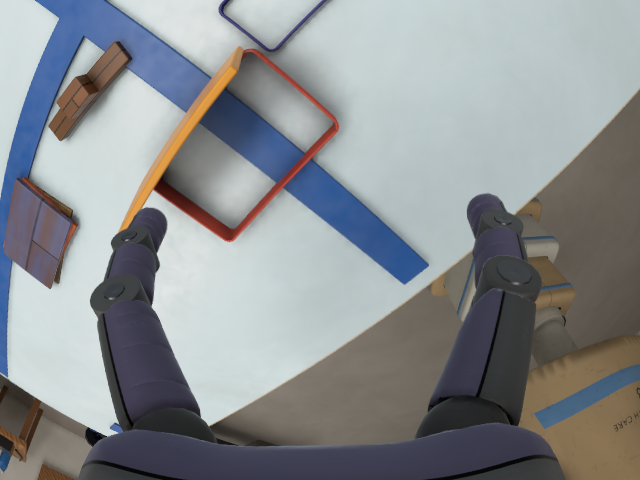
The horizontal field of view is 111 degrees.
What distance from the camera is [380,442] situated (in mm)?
2762

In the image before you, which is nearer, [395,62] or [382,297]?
[395,62]

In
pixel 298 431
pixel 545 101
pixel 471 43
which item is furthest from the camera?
pixel 298 431

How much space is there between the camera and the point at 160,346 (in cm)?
7.1

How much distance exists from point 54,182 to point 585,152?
1919mm

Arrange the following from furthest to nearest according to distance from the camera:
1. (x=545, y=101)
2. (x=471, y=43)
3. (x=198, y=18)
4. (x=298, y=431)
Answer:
(x=298, y=431) → (x=545, y=101) → (x=471, y=43) → (x=198, y=18)

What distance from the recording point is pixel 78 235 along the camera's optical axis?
16.33 inches

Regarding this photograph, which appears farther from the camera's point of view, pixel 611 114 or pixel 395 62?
pixel 611 114

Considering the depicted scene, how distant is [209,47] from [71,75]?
0.614 feet

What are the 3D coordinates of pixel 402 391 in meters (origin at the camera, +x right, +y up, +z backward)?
(0.603, -1.106, -2.191)

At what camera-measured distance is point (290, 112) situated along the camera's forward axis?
0.35 m

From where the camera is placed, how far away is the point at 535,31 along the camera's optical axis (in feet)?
0.95

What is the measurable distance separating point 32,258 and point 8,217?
3.27 inches

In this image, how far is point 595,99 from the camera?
0.33 m

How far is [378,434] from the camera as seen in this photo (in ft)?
8.64

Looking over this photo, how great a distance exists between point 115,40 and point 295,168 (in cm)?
26.3

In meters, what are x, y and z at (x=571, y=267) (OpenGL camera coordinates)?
(1.556, -0.170, -1.629)

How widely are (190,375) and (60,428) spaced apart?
4199mm

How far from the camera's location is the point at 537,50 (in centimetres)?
30.2

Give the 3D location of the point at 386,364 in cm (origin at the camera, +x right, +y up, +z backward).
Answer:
(42.2, -79.1, -197.0)

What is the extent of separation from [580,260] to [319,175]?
203.5cm

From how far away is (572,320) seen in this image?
1.94m

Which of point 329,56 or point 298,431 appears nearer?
point 329,56
